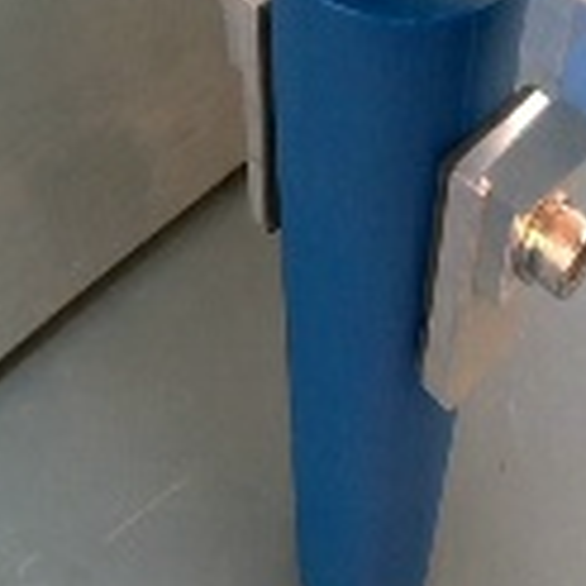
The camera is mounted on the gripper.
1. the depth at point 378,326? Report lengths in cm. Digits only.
14.6
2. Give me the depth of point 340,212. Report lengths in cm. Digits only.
13.3
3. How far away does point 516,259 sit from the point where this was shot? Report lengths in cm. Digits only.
12.6
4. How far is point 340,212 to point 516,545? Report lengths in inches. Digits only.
5.0
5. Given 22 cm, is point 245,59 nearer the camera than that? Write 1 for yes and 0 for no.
1
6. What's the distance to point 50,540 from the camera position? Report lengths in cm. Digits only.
22.8
